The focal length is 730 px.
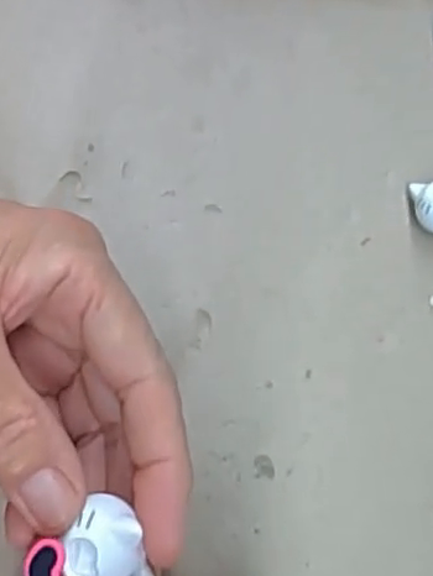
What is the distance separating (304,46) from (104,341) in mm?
165

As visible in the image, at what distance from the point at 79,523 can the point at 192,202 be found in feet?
0.42

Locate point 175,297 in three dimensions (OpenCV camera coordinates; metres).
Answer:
(-0.015, 0.003, 0.258)

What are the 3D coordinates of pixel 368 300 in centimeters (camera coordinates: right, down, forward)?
(5.3, 0.4, 27.1)

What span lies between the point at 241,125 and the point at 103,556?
165 millimetres

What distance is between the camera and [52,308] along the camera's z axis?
0.622ft

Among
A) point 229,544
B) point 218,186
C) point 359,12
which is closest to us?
point 229,544

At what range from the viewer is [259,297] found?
264 mm

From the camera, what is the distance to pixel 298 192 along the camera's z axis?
27.7 cm

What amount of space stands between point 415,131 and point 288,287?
8.4 centimetres

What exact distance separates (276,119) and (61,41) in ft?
0.29

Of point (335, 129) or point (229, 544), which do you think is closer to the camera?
point (229, 544)

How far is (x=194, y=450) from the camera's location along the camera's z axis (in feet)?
0.82

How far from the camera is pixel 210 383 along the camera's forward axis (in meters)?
0.26

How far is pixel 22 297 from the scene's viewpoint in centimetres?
18.6

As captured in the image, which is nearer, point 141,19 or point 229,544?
point 229,544

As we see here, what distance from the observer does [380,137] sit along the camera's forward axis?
0.29m

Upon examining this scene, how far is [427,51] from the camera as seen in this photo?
0.976 feet

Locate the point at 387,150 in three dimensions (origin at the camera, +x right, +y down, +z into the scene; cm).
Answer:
(6.6, -5.4, 28.7)

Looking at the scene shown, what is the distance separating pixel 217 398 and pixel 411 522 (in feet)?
0.24

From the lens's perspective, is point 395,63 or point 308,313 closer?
point 308,313

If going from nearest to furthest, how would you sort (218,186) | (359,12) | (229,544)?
(229,544), (218,186), (359,12)

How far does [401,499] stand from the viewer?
25.6cm
